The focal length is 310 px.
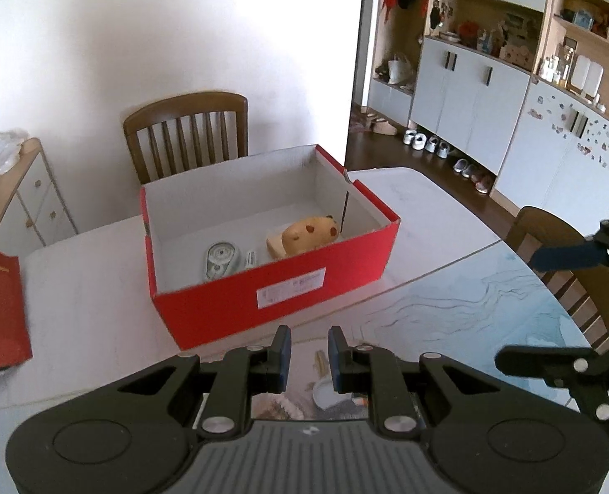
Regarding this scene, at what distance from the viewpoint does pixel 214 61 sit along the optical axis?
3.001 ft

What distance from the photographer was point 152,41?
0.761 meters

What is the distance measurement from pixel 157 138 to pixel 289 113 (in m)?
0.534

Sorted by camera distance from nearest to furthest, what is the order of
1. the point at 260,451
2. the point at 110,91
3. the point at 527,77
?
the point at 260,451 < the point at 110,91 < the point at 527,77

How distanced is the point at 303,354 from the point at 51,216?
1.017 meters

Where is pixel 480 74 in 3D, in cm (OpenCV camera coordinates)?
(121.1, -120.8, 164.4)

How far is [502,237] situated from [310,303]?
1.782 m

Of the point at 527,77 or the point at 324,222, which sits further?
the point at 527,77

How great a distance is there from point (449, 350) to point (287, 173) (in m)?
0.351

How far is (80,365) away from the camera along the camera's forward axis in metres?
0.295

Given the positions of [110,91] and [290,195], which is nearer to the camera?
[290,195]

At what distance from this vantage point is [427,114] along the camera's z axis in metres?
2.258

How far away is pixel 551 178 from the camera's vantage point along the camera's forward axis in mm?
1432

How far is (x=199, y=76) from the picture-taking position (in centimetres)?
93.3

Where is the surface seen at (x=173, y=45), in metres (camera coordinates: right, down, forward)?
(-0.438, -0.681, 0.809)

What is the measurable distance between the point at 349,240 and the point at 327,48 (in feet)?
3.522

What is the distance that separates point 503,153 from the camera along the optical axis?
172.9 centimetres

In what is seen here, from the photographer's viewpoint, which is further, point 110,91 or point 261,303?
point 110,91

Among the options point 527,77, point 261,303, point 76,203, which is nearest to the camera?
point 261,303

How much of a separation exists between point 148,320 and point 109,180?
0.934 m

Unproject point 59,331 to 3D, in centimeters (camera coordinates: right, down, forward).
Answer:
(-34.7, 11.6, 32.3)

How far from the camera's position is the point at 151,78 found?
2.800 feet

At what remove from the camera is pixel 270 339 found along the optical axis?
0.346m
